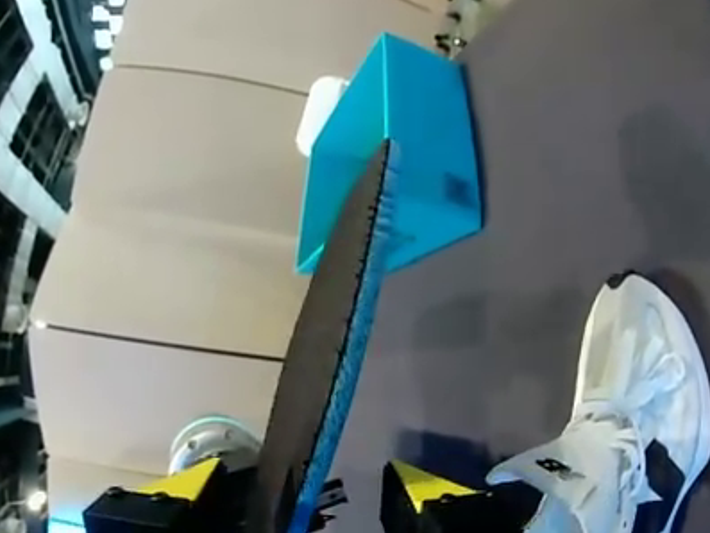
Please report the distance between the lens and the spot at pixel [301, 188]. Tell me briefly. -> Measured from the camera, the spot at pixel [301, 188] is 1896 mm away.
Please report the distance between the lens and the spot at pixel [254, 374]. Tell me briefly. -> Measured from the camera, the spot at pixel [254, 374] is 1588 mm away.
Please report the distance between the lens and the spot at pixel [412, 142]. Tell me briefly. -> Measured from the camera, the spot at pixel [412, 142] is 441 mm away.
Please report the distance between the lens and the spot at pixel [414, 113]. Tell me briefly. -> Measured from the camera, the spot at pixel [414, 113] is 458 mm away.
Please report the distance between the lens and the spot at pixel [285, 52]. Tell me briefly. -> Measured from the camera, the spot at pixel [285, 52] is 1779 mm away.
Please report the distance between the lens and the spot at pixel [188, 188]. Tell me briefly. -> Measured from the camera, the spot at pixel [188, 188] is 1692 mm away.
